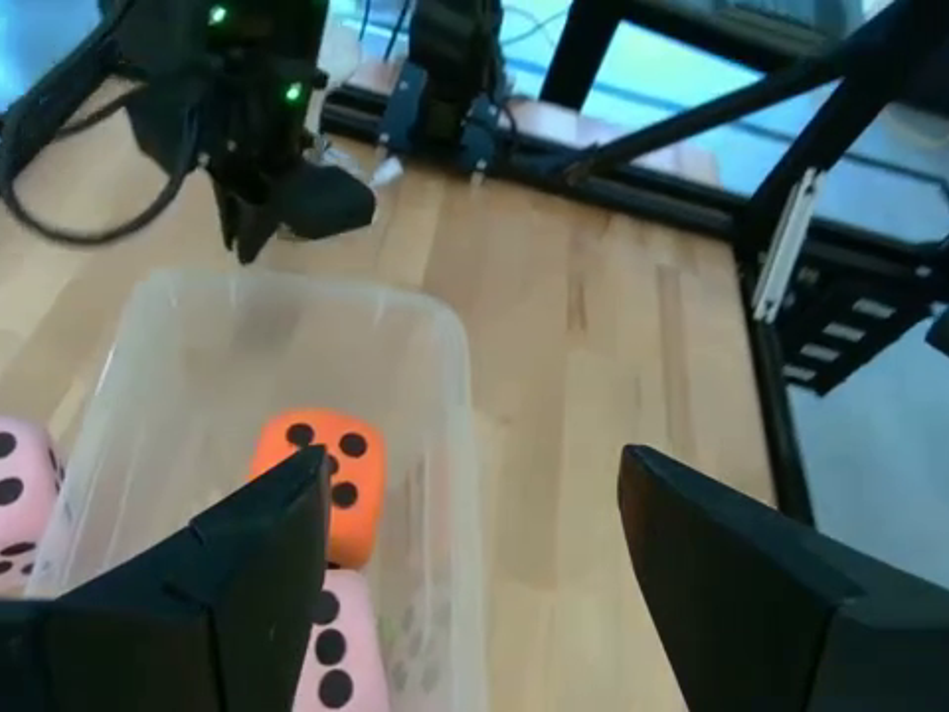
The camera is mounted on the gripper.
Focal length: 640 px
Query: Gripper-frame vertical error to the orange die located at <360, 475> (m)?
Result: 0.132 meters down
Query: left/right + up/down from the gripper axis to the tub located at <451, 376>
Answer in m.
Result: 0.013 meters right; 0.071 meters down
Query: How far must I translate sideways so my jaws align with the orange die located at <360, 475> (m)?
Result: 0.039 meters left
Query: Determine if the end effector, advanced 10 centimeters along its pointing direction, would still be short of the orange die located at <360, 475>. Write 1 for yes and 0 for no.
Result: 1
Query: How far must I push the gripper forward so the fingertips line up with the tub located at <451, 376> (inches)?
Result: 9.2 inches
